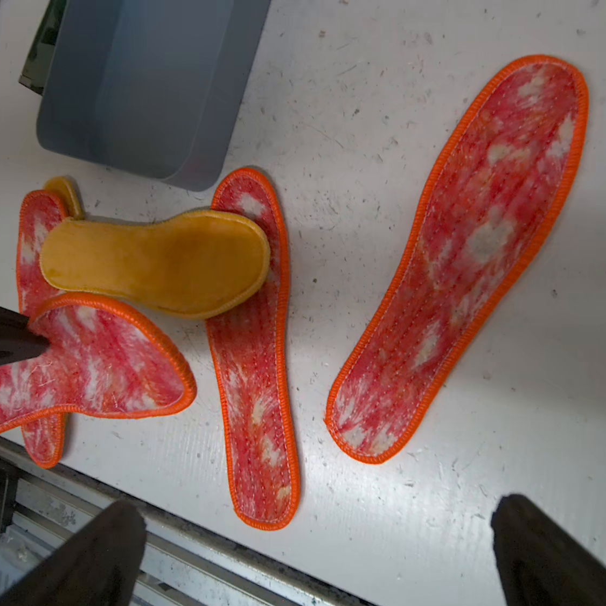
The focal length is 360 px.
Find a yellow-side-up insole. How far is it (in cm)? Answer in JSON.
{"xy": [189, 265], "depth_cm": 27.8}
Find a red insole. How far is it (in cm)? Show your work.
Pixel: (498, 185)
Endpoints: (410, 235), (511, 285)
Apparent size = sqrt((511 - 410)^2 + (285 - 235)^2) = 113 px
Physical size: about 6.2 cm
Distance from the camera = focal length * physical size / apparent size = 360 * 6.2 / 113 = 19.8 cm
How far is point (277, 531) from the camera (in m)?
0.250
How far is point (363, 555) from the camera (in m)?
0.227
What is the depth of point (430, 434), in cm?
21.8
